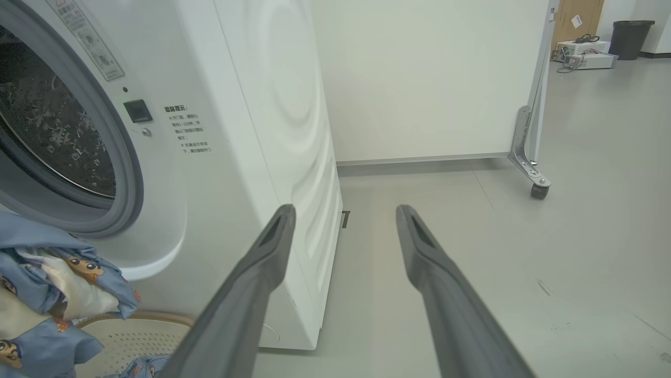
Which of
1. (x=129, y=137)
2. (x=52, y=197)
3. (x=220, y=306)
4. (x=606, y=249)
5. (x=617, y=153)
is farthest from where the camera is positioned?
(x=617, y=153)

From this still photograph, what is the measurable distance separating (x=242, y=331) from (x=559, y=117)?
1803mm

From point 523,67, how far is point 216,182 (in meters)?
0.952

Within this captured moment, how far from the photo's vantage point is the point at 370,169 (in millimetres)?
1182

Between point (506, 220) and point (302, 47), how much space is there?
70.9 cm

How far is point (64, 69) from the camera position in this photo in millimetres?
240

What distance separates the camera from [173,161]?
0.916 feet

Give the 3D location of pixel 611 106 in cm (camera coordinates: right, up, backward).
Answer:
(153.7, 57.4, -134.6)

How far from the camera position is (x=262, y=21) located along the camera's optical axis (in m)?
0.324

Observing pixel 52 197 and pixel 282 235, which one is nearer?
pixel 282 235

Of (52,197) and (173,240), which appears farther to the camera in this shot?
(52,197)

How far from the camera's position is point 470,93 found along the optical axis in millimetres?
831

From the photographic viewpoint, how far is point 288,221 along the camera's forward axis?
10.1cm

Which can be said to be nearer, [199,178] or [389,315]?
[199,178]

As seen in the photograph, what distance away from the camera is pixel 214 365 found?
0.054 meters

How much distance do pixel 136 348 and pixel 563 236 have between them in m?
1.041

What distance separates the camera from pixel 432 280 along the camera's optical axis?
79 mm

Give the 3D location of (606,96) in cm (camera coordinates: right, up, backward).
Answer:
(165.1, 68.5, -147.5)

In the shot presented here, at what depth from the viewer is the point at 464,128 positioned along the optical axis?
0.900m

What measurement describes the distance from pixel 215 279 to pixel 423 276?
0.367 m

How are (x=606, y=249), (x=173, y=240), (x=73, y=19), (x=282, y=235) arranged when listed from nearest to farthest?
(x=282, y=235), (x=73, y=19), (x=173, y=240), (x=606, y=249)

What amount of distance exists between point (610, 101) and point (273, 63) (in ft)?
6.675

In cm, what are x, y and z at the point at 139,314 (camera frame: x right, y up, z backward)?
(-36.1, -19.3, -46.6)
